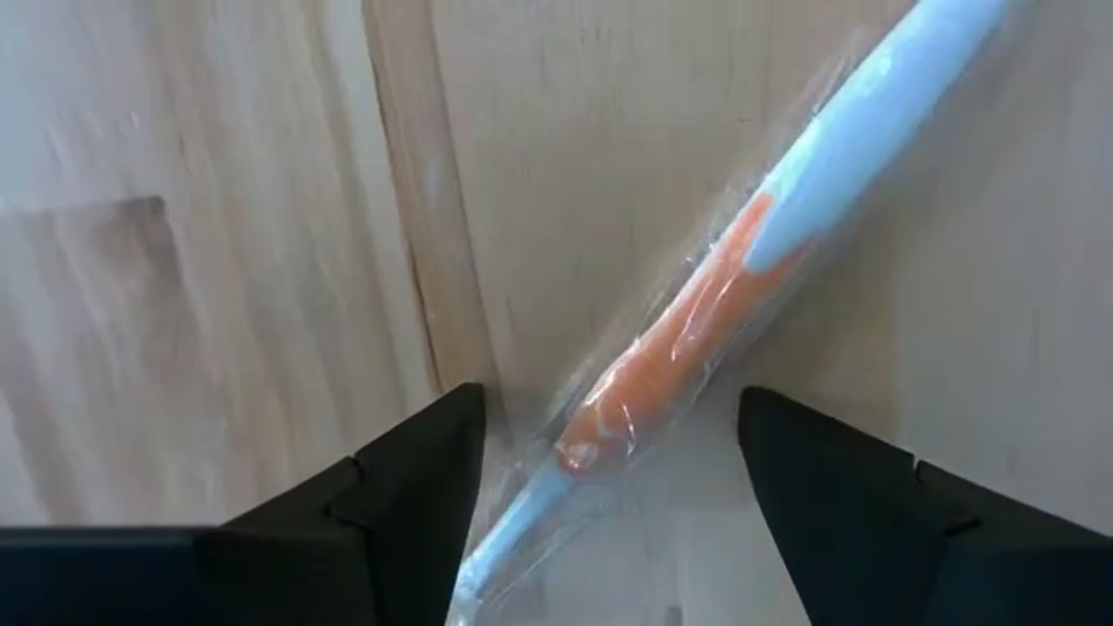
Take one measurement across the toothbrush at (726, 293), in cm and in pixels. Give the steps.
Actual span ≈ 1.3 cm
Endpoints: (698, 270), (752, 316)
Span in the image = sqrt((752 - 698)^2 + (316 - 270)^2) = 71 px
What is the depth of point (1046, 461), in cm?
11.2
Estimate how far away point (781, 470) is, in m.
0.085
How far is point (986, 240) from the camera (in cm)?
10.3
